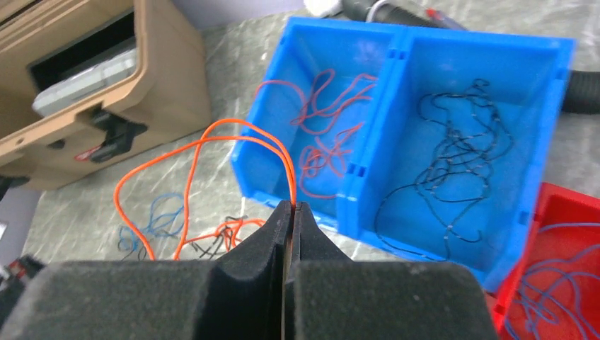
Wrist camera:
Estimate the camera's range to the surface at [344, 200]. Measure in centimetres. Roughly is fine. 31
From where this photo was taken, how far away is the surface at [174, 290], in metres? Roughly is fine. 0.03
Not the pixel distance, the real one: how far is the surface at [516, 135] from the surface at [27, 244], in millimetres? 877
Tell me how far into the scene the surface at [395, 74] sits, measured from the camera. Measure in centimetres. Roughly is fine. 33
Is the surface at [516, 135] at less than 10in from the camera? No.
